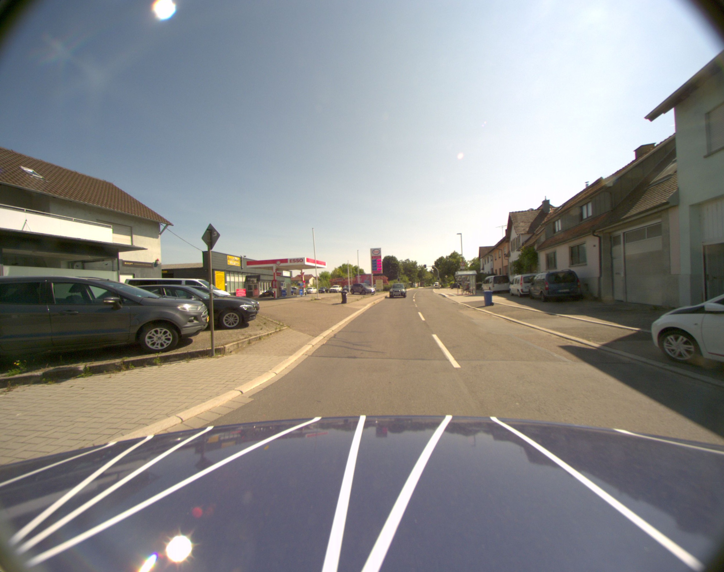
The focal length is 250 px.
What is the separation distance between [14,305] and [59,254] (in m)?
8.83

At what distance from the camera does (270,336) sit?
7836 millimetres

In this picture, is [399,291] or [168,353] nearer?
[168,353]

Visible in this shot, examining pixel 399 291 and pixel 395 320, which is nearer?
pixel 395 320

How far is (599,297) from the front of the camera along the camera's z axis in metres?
12.7

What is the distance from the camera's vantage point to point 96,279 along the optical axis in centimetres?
1232

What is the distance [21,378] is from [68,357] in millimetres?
607

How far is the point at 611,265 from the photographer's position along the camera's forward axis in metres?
13.2

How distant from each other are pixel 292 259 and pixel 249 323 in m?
22.9

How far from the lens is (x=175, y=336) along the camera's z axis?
533cm

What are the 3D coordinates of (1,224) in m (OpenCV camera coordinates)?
(-13.69, -2.44, 9.62)

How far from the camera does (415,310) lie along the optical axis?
1326cm

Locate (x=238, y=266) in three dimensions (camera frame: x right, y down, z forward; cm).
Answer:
(-1786, -319, 3624)

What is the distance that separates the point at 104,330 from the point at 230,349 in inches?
87.2

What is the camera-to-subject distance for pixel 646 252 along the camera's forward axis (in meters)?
11.0

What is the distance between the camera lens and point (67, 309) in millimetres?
5214

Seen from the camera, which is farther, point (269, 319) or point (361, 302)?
point (361, 302)

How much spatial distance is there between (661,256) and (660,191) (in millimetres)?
2526

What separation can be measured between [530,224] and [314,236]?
2299 centimetres

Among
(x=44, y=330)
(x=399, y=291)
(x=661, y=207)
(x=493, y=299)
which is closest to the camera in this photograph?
(x=44, y=330)

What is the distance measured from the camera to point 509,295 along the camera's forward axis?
61.5 feet

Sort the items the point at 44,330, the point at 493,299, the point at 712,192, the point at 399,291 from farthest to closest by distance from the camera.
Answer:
the point at 399,291 → the point at 493,299 → the point at 712,192 → the point at 44,330

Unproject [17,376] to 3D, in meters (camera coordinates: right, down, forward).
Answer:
(-6.12, 1.55, 4.49)
